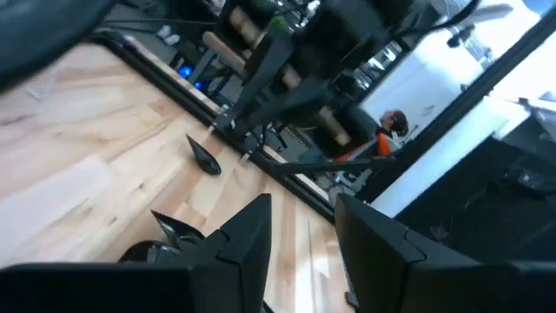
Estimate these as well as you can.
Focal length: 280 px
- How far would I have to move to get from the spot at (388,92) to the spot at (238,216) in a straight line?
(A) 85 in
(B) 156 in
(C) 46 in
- (B)
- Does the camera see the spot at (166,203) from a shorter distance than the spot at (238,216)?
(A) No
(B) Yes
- (A)
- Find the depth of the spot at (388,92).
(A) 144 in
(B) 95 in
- (A)
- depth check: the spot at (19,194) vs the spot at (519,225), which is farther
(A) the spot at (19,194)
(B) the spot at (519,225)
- (B)
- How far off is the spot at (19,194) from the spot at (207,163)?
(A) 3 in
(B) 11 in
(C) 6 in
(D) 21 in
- (B)
